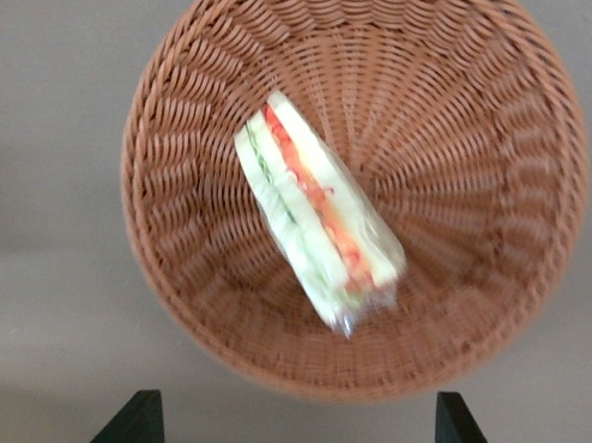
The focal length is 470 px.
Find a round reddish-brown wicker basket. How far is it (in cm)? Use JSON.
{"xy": [495, 159], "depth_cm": 32.8}
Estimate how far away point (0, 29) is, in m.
0.314
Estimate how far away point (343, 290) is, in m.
0.237
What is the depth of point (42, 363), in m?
0.389
